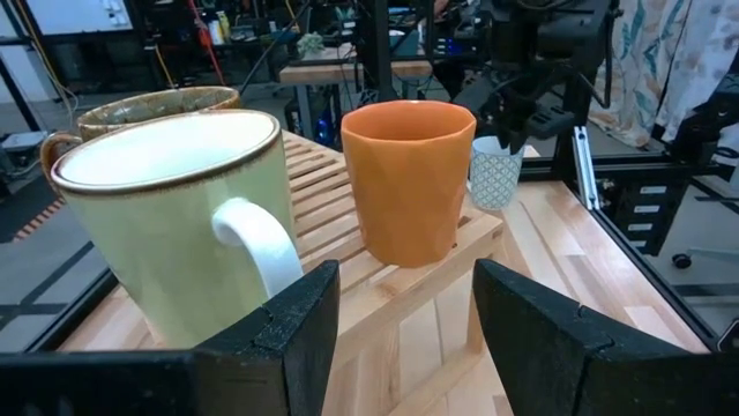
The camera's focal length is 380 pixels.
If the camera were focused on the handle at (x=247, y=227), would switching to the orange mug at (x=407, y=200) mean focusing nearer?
no
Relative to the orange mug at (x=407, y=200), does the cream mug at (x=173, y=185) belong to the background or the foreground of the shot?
the foreground
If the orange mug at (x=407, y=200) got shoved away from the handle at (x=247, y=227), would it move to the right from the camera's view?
yes
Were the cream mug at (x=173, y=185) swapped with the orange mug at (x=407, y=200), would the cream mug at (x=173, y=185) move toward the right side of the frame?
yes
